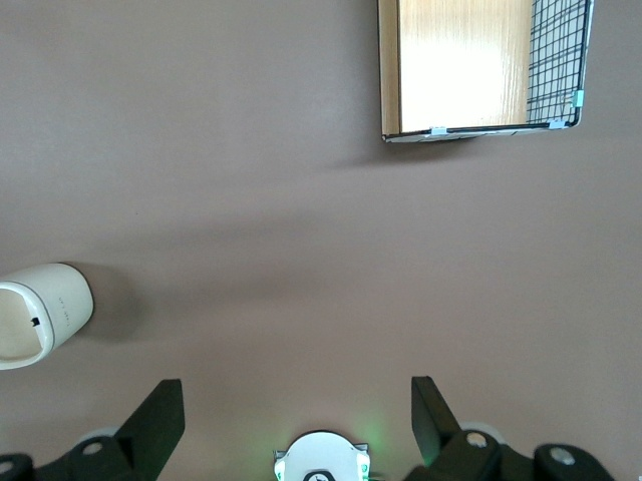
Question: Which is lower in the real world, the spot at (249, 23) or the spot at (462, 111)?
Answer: spot at (249, 23)

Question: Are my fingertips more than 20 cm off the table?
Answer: Yes.

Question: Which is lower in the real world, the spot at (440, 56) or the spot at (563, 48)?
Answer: spot at (440, 56)

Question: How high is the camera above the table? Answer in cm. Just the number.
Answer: 64.7

